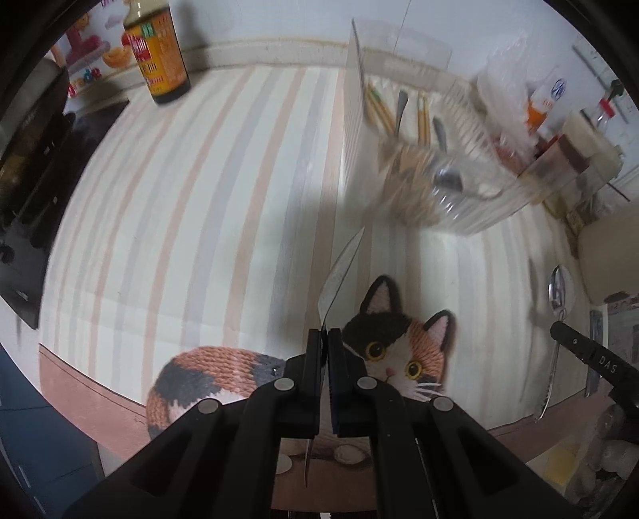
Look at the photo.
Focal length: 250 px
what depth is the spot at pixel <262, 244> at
208 mm
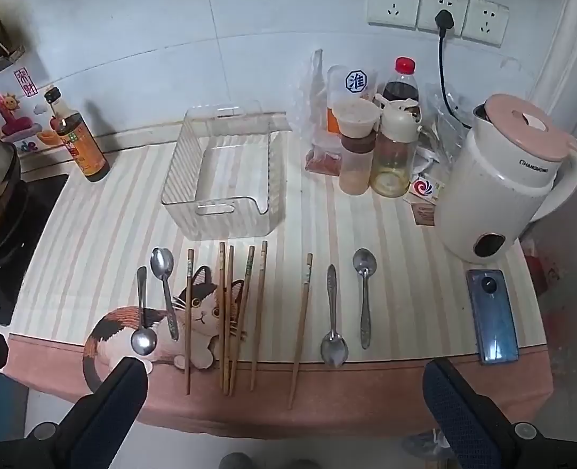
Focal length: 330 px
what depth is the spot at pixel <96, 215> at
609 mm
